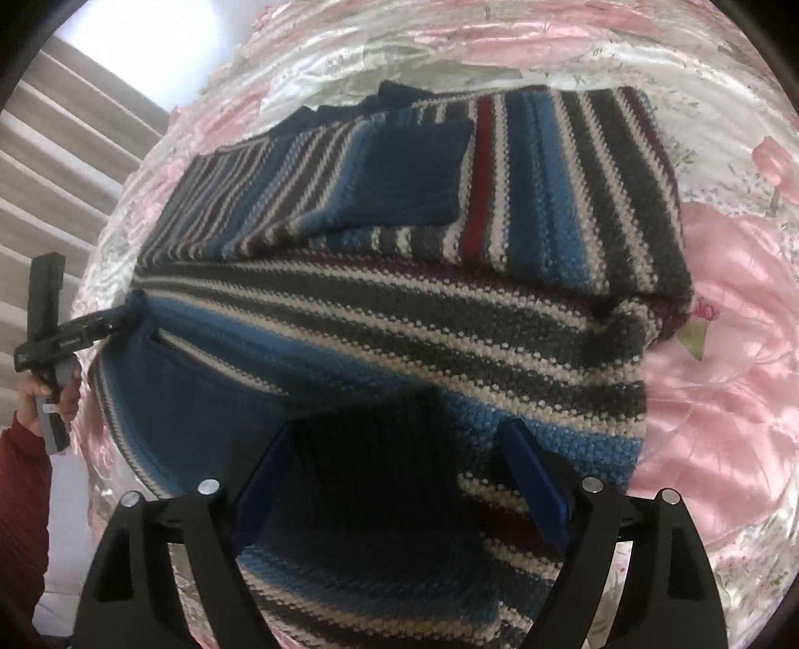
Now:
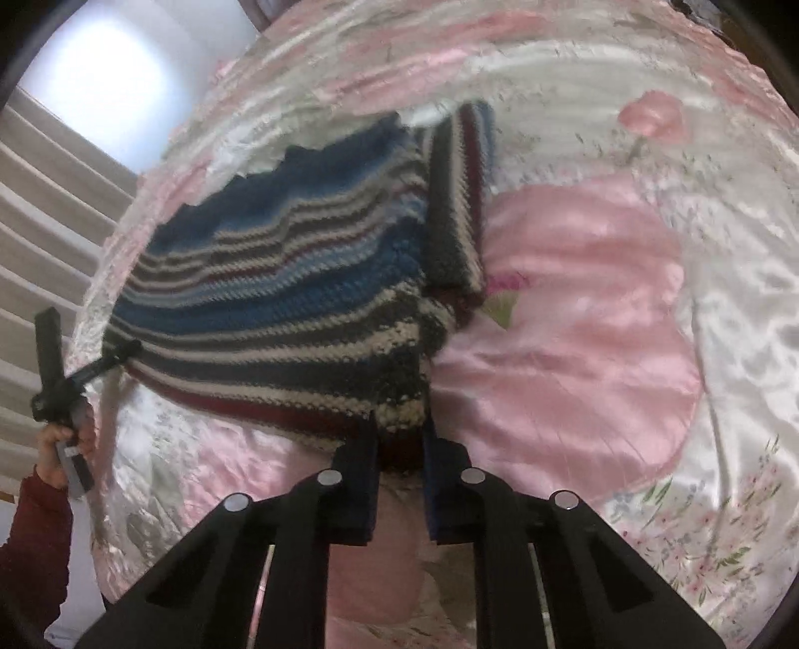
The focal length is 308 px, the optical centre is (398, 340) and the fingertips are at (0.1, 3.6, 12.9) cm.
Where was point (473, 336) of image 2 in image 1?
[668, 361]
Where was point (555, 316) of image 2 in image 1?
[738, 356]
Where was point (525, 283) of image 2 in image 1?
[712, 314]
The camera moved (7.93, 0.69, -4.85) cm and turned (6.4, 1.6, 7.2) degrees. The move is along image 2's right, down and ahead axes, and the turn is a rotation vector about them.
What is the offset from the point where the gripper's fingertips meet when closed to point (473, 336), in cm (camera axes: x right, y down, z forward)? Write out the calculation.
In image 1: (668, 361)
Lens distortion: too large to triangulate
Depth by eye ≈ 14.2 cm
Right of the camera = (x - centre x) * depth / focal length = (473 - 398) * 14.2 / 308 = 3.5 cm
Down from the camera = (y - centre y) * depth / focal length = (336 - 340) * 14.2 / 308 = -0.2 cm
Offset = (right, down, depth) - fingertips = (3.5, -0.2, 14.2) - (0.1, 3.6, 12.9) = (3.4, -3.8, 1.3) cm
Is that point where the fingertips would close? no
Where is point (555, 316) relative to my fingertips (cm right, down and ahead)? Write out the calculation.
In image 1: (738, 356)
Lens distortion: too large to triangulate
Depth by eye ≈ 12.4 cm
Right of the camera ≈ 7.0 cm
Down from the camera ≈ -1.1 cm
Offset = (right, down, depth) - fingertips = (7.0, -1.1, 12.4) - (0.1, 3.6, 12.9) = (6.9, -4.7, -0.5) cm
Is that point where the fingertips would close? no
